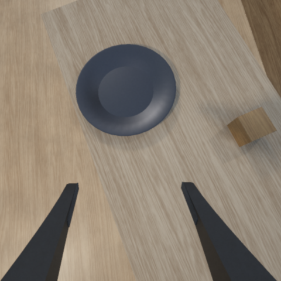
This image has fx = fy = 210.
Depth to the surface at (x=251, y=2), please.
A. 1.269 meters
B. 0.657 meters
A.
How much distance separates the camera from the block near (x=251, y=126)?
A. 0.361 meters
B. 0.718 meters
A.
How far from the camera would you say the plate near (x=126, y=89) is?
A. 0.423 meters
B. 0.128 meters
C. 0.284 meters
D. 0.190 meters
A.
